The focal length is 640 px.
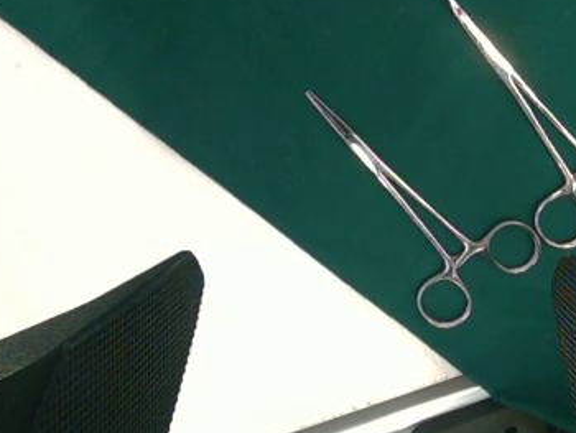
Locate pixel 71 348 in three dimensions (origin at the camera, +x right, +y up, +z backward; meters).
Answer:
(-0.031, -0.019, -0.099)

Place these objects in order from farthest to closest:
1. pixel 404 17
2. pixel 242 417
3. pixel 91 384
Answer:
1. pixel 242 417
2. pixel 404 17
3. pixel 91 384

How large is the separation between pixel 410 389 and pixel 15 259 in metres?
0.19

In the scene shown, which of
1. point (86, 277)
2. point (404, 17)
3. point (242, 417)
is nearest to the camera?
point (404, 17)

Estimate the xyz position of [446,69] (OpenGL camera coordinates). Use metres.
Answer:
(0.064, 0.059, -0.250)

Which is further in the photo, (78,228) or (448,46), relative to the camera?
(78,228)

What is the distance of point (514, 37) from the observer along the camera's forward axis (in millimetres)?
244

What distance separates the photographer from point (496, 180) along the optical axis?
26.8cm

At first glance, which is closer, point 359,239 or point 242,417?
point 359,239

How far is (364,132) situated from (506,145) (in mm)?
61

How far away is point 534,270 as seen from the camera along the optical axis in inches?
11.16

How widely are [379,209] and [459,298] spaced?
5.9 centimetres

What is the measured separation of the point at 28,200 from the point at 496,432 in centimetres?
24.1

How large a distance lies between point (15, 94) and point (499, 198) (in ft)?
0.65

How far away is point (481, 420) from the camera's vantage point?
12.25 inches

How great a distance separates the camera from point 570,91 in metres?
0.25

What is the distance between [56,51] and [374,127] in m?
0.12

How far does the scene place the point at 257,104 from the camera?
25.7 centimetres

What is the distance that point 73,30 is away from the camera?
24.8cm

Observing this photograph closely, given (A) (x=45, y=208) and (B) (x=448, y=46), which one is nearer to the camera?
(B) (x=448, y=46)

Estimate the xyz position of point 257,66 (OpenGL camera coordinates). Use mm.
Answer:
(-11, 58, -252)

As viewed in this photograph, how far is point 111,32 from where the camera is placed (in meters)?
0.25

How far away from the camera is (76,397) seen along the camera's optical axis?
3.75 inches
